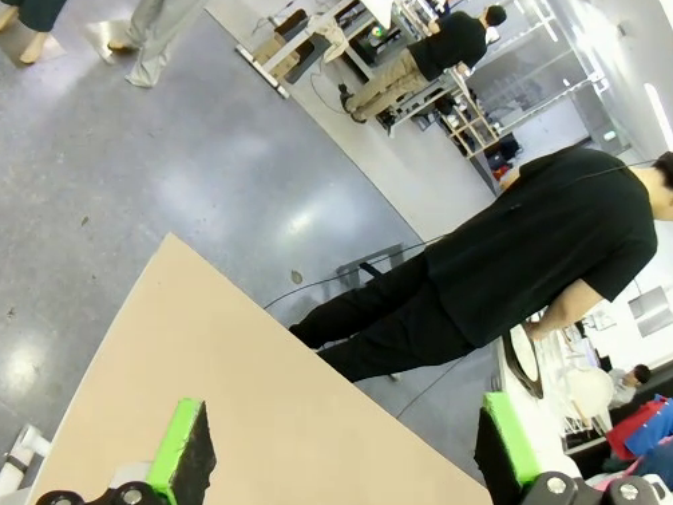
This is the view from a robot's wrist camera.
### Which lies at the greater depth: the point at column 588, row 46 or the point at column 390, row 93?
point at column 588, row 46

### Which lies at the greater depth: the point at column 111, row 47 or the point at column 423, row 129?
point at column 423, row 129

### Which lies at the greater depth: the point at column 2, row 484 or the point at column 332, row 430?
point at column 2, row 484

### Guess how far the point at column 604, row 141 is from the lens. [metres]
5.42

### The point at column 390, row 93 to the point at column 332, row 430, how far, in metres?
3.43

